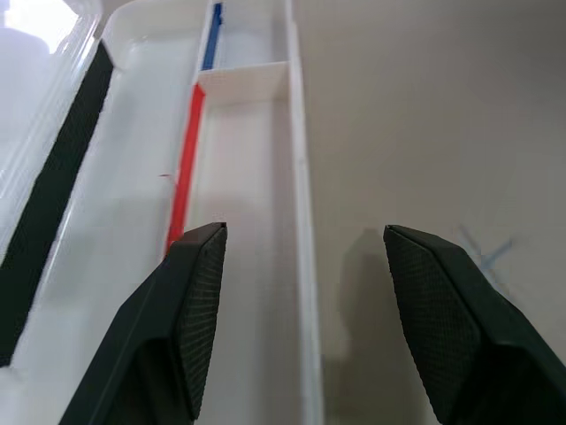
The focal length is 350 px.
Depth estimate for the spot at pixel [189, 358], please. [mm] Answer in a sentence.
Seen from the camera, the spot at pixel [189, 358] lies at a depth of 65 millimetres.

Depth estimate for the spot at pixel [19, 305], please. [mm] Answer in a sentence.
Seen from the camera, the spot at pixel [19, 305] lies at a depth of 106 millimetres.

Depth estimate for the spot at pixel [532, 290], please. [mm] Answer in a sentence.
Seen from the camera, the spot at pixel [532, 290] lies at a depth of 93 millimetres.

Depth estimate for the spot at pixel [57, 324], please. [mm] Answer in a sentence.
Seen from the camera, the spot at pixel [57, 324] lies at a depth of 107 millimetres.

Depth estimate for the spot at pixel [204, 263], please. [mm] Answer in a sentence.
Seen from the camera, the spot at pixel [204, 263] lies at a depth of 75 millimetres.

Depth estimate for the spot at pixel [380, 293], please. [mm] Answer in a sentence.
Seen from the camera, the spot at pixel [380, 293] lies at a depth of 99 millimetres.

